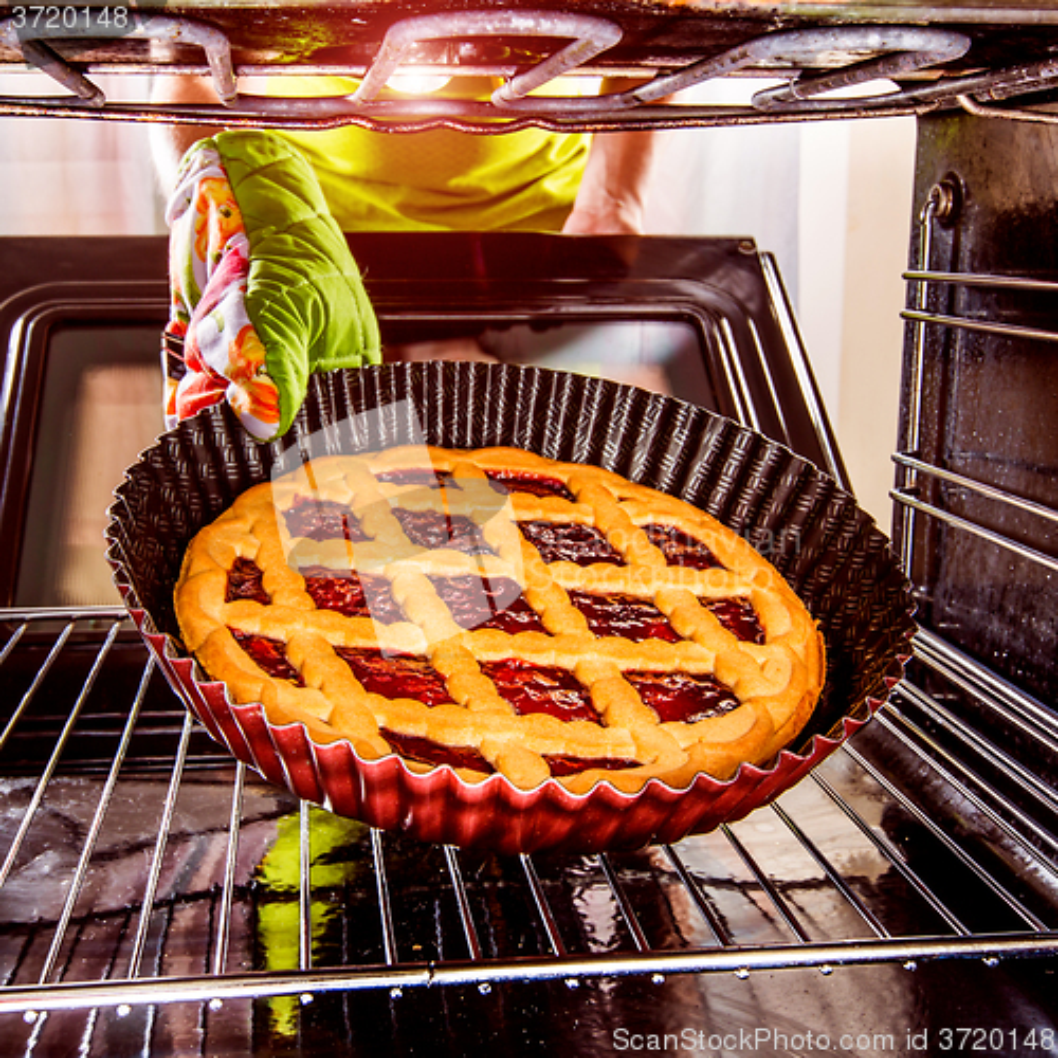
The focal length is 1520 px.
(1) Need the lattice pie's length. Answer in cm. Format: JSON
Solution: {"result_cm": 21}
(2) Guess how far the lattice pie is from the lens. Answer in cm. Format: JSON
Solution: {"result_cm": 50}
